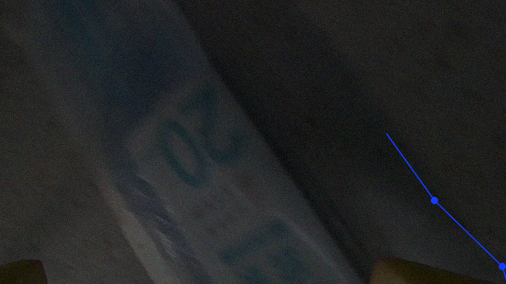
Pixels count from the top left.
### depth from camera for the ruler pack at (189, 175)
It's 14.9 centimeters away.

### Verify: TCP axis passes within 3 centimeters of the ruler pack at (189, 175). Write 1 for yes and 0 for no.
1

